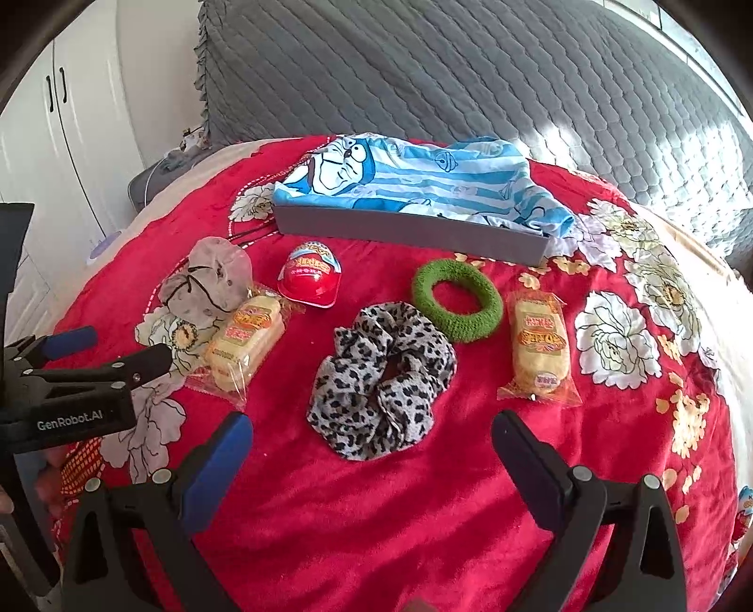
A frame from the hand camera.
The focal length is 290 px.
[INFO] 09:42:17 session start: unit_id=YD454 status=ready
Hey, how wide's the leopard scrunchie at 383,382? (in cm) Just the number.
6.8
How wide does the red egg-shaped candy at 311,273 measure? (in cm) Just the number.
5.0
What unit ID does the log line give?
The unit ID in the log line is YD454.
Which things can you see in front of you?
I can see three hair scrunchies or bands, two wrapped pastries, a red rounded package, a shallow box with blue and white cloth, a red floral blanket and some gripper parts.
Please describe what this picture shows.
Several small items, including hair ties and wrapped snacks, are spread on a red floral blanket on a bed, with a cloth-lined box behind them and dark gripper jaws in the foreground.
